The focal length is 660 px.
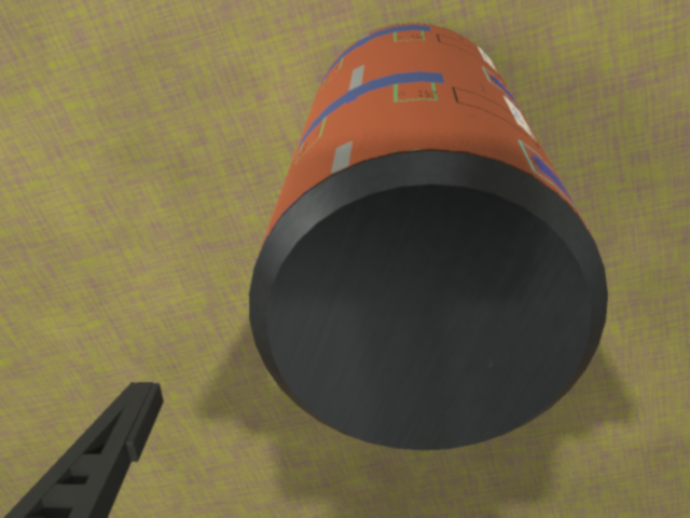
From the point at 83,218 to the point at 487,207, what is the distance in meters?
0.189

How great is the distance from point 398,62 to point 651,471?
0.236 metres

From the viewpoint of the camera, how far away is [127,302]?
269 millimetres

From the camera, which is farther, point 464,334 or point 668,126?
point 668,126

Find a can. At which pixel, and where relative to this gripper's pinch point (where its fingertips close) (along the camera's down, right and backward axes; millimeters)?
(424, 254), offset (-25, -5, 8)

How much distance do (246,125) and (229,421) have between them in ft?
0.451

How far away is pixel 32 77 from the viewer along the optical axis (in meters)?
0.226

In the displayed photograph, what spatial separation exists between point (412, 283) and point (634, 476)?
242 mm

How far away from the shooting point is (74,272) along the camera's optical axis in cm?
26.3

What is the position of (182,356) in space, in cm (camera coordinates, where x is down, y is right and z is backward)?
(4.1, -6.8, -28.1)

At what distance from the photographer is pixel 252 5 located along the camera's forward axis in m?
0.210

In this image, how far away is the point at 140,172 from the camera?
0.788 feet

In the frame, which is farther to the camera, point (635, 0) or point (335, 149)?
point (635, 0)

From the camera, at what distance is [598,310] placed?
0.381 feet

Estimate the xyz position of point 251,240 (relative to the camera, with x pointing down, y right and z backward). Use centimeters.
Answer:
(-0.7, -3.5, -25.1)

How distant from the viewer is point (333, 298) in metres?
0.116

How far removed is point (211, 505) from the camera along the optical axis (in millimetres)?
325

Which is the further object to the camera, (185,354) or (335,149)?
(185,354)
